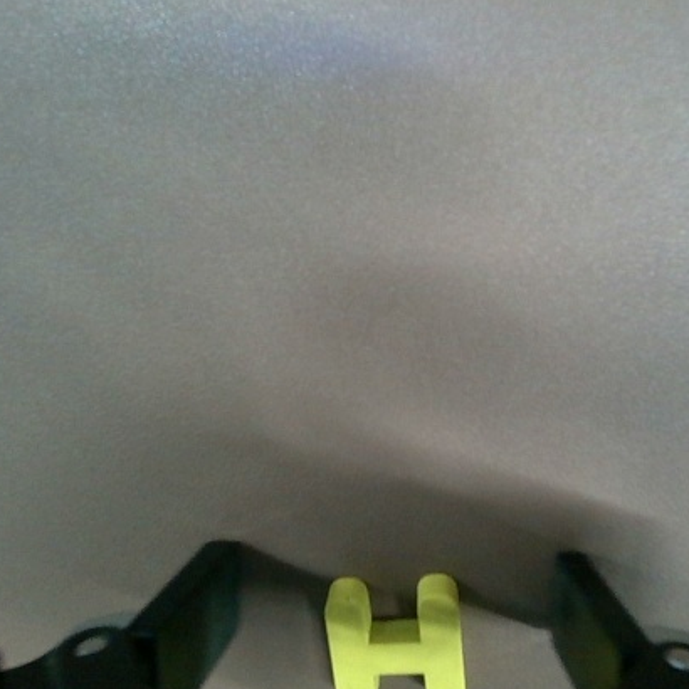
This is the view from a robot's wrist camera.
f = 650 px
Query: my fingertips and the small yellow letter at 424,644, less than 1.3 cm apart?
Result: No
